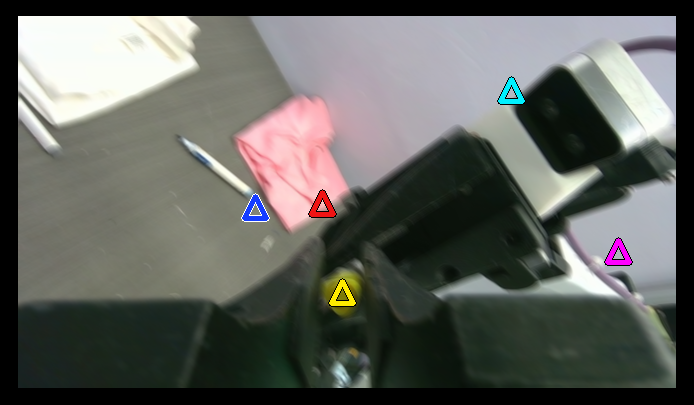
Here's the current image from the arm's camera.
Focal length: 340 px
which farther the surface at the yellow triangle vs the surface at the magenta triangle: the surface at the magenta triangle
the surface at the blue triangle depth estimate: 56 cm
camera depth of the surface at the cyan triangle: 59 cm
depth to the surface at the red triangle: 67 cm
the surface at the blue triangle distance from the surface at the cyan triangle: 49 cm
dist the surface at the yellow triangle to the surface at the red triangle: 56 cm
